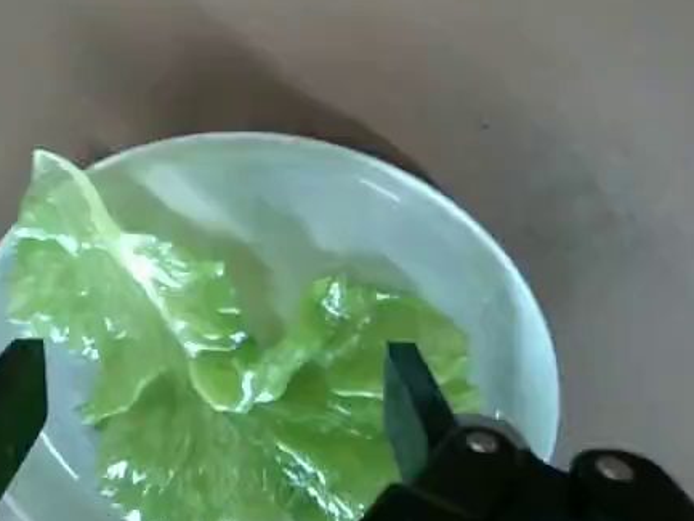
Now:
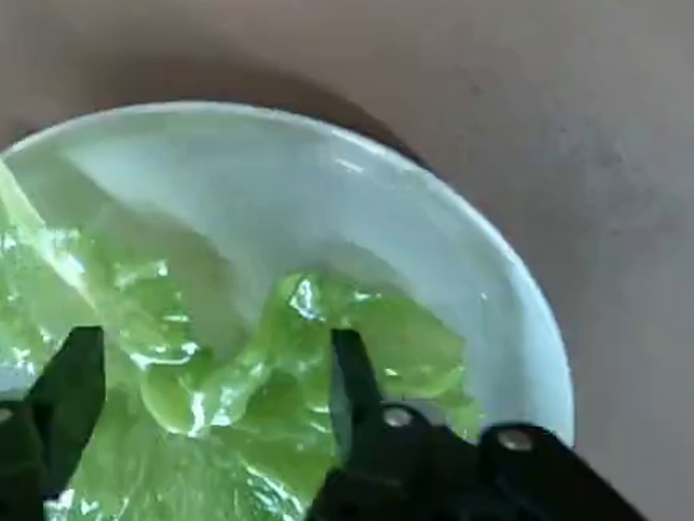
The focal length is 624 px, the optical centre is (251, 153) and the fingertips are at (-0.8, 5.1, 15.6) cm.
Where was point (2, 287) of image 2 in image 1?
[76, 284]
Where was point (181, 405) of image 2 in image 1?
[230, 385]
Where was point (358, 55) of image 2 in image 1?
[381, 93]
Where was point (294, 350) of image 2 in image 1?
[323, 343]
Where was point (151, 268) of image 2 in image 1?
[211, 268]
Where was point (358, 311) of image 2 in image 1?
[378, 311]
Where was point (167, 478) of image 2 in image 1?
[207, 453]
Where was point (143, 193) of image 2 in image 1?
[199, 206]
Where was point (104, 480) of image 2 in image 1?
[153, 454]
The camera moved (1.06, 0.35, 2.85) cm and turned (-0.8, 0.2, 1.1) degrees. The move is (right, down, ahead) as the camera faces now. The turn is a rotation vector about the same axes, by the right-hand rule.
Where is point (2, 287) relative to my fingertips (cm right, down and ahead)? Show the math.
Same point in image 1: (76, 284)
Lens distortion: small
With the camera's turn undone = (76, 284) rotated by (0.8, -0.2, -1.1) degrees = (77, 278)
Shift in x = 77 - 2 = 75 px
Pixels from centre = 77 - 251 = -174 px
Depth = (focal length × move right - pixels from centre × move ahead) / shift = (624 × 1.06 - (-174) × 2.85) / 75 = (661.44 - (-495.9)) / 75 = 1157.34 / 75 = 15.4 cm
Right of the camera = (x - centre x) × depth / focal length = (2 - 251) × 15.4 / 624 = -6.1 cm
Down from the camera = (y - centre y) × depth / focal length = (287 - 153) × 15.4 / 624 = 3.3 cm
Offset = (right, down, depth) - fingertips = (-6.1, 3.3, 15.4) - (-0.8, 5.1, 15.6) = (-5.3, -1.8, -0.2) cm
If I closed now, would that point be between the fingertips? no
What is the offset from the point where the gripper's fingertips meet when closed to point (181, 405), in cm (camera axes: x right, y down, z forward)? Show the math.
Same point in image 1: (230, 385)
Lens distortion: small
With the camera's turn undone = (230, 385) rotated by (0.8, -0.2, -1.1) degrees = (232, 376)
Shift in x = 232 - 181 = 51 px
Pixels from centre = 232 - 251 = -19 px
Depth = (focal length × move right - pixels from centre × move ahead) / shift = (624 × 1.06 - (-19) × 2.85) / 51 = (661.44 - (-54.15)) / 51 = 715.59 / 51 = 14.0 cm
Right of the camera = (x - centre x) × depth / focal length = (181 - 251) × 14.0 / 624 = -1.6 cm
Down from the camera = (y - centre y) × depth / focal length = (405 - 153) × 14.0 / 624 = 5.7 cm
Offset = (right, down, depth) - fingertips = (-1.6, 5.7, 14.0) - (-0.8, 5.1, 15.6) = (-0.8, 0.6, -1.6) cm
If I closed now, would that point be between the fingertips? yes
